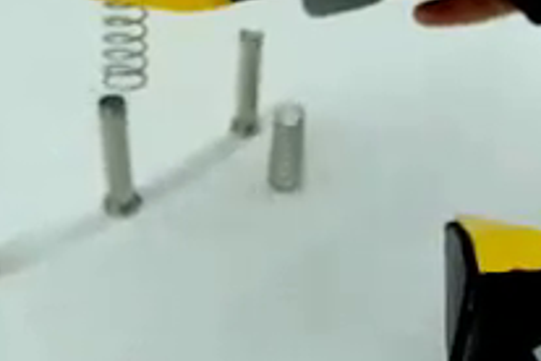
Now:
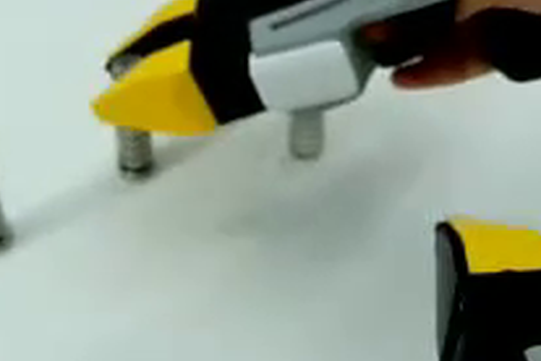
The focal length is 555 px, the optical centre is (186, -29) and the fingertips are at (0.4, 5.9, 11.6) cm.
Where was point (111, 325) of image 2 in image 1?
[96, 354]
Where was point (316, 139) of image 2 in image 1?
[297, 170]
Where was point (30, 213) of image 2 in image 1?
[13, 244]
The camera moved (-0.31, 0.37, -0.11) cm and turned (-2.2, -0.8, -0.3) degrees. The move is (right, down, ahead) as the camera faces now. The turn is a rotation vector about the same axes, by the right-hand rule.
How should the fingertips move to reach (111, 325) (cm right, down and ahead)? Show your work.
In image 1: (96, 354)
Lens distortion: too large to triangulate
Depth by eye ≈ 16.2 cm
Right of the camera ≈ -2.6 cm
Down from the camera ≈ 12.2 cm
From the fingertips = (right, down, depth) - fingertips = (-2.6, 12.2, 16.2) - (0.4, 5.9, 11.6) = (-3.0, 6.3, 4.6) cm
Is that point where the fingertips would close? no
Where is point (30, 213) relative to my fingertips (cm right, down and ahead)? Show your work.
In image 1: (13, 244)
Lens distortion: too large to triangulate
Depth by eye ≈ 20.9 cm
Right of the camera ≈ -6.5 cm
Down from the camera ≈ 10.1 cm
From the fingertips = (right, down, depth) - fingertips = (-6.5, 10.1, 20.9) - (0.4, 5.9, 11.6) = (-6.9, 4.2, 9.3) cm
Is that point where the fingertips would close? no
